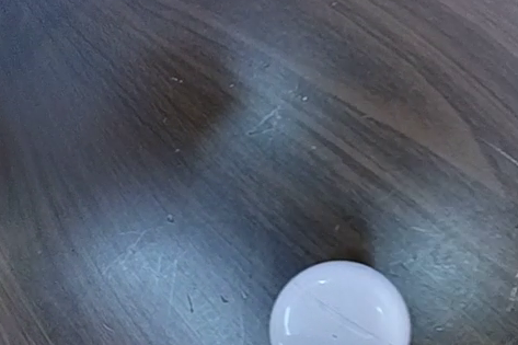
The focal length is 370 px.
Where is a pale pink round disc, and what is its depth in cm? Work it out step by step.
Location: (340, 318)
Edges: (269, 329), (410, 329)
Apparent size = 410 - 269 = 141 px
Actual size: about 4.9 cm
Depth = focal length * actual size / apparent size = 370 * 4.9 / 141 = 12.9 cm
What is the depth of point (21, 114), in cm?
19.4
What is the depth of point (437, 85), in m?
0.144
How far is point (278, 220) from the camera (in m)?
0.148
